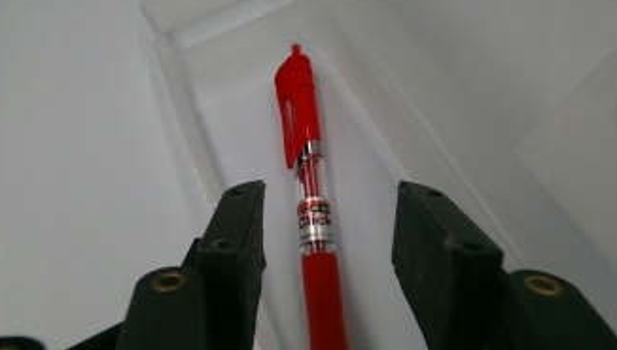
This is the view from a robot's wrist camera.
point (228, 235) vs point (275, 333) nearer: Point (228, 235)
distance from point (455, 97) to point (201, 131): 104 millimetres
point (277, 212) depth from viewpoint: 151 millimetres
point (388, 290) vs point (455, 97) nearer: Point (388, 290)
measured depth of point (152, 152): 171 millimetres
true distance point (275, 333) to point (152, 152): 91 millimetres
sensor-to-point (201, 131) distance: 172 millimetres
